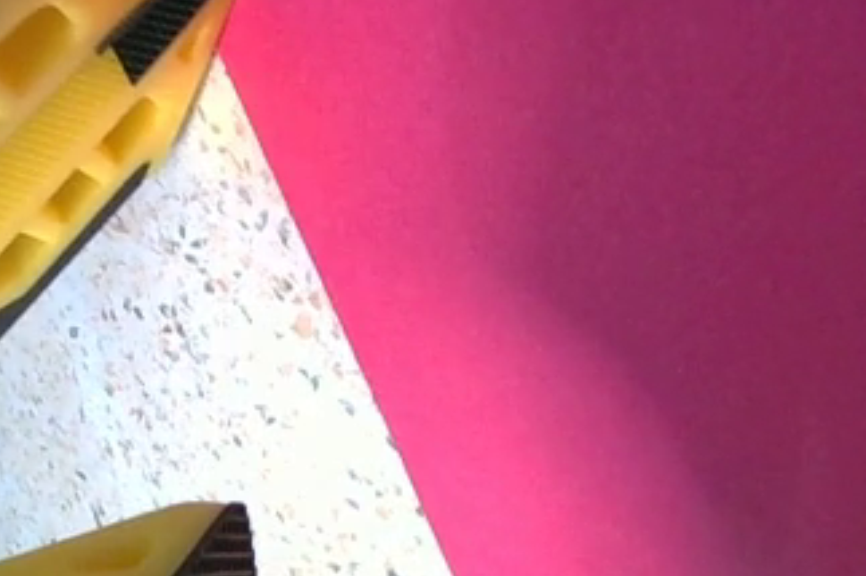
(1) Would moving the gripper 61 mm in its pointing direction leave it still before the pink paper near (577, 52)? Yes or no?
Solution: No
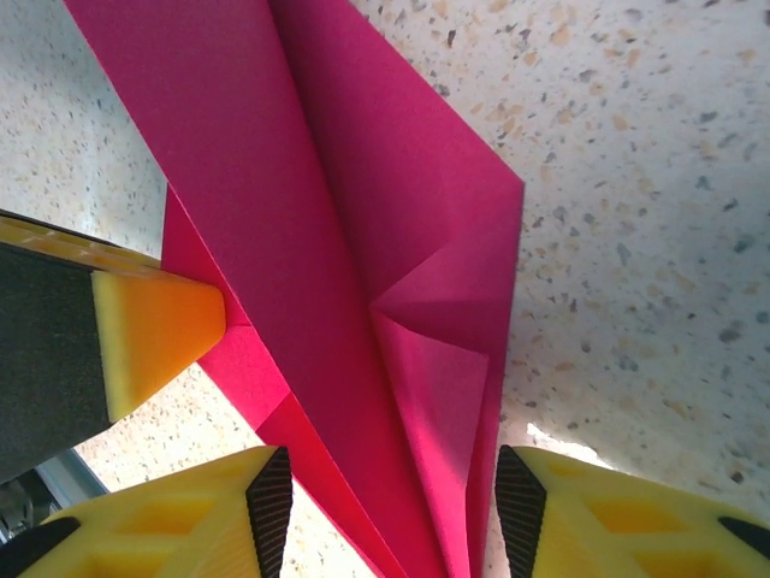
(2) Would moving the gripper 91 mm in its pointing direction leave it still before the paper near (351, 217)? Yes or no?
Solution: No
